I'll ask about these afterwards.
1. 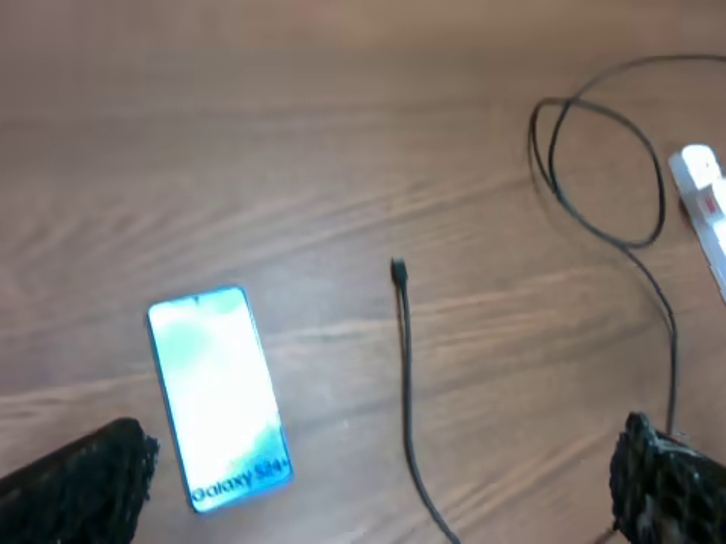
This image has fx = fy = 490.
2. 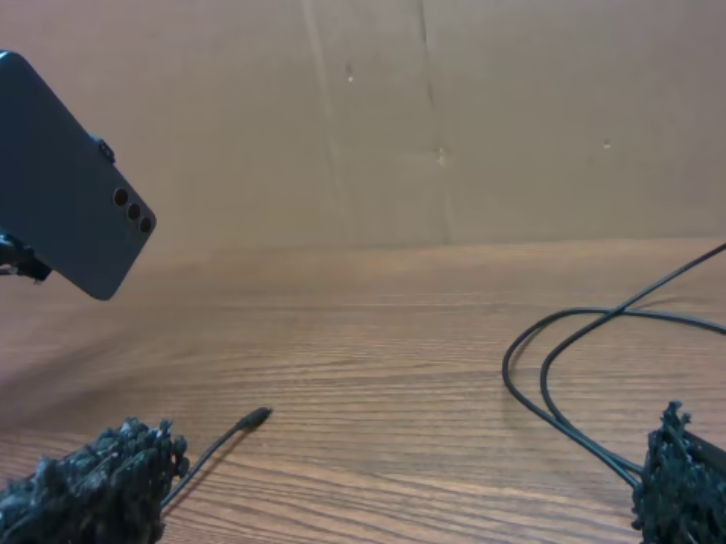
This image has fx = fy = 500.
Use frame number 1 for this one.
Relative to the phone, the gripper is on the right.
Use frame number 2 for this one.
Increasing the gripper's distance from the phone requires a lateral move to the right.
